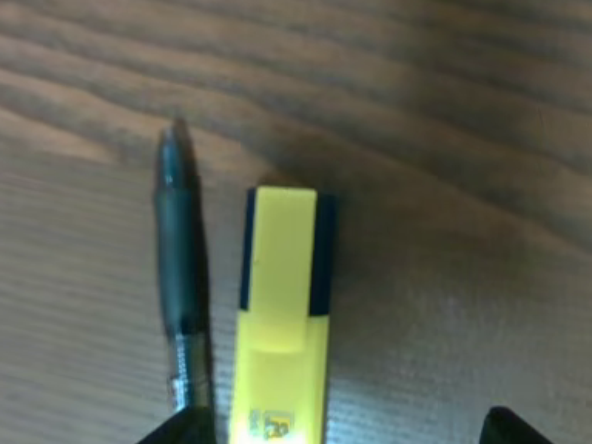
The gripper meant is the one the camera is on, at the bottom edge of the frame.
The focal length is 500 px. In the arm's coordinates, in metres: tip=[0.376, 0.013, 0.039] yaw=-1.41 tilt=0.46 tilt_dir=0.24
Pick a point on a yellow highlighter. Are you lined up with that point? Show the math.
Yellow highlighter: at (282, 330)
Where the gripper would land: (346, 373)
Error right in the picture ≈ -0.016 m
Error up in the picture ≈ 0.015 m
Picture right, in the arm's axes = (cos(yaw), sin(yaw)) = (cos(-1.41), sin(-1.41)) = (0.160, -0.987)
Picture up, in the arm's axes = (-sin(yaw), cos(yaw)) = (0.987, 0.160)
Move = error right * picture right + error up * picture up = -0.016 * (0.160, -0.987) + 0.015 * (0.987, 0.160) = (0.012, 0.018) m
New position = tip + move = (0.376, 0.013) + (0.012, 0.018) = (0.388, 0.031) m
Distance to move = sqrt(0.012^2 + 0.018^2) = 0.022 m
Lined up (within 0.02 m)? 0.022 >= 0.02, so no
